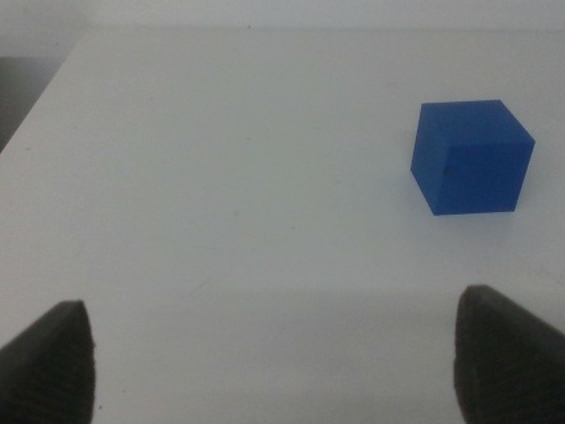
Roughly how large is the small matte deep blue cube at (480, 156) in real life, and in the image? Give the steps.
True size ≈ 7.5 cm
Edges: (411, 159), (530, 154)
Apparent size = √((530 − 411)² + (159 − 154)²) = 119 px
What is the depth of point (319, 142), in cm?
43.9
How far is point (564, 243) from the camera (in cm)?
34.4
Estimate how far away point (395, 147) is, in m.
0.431
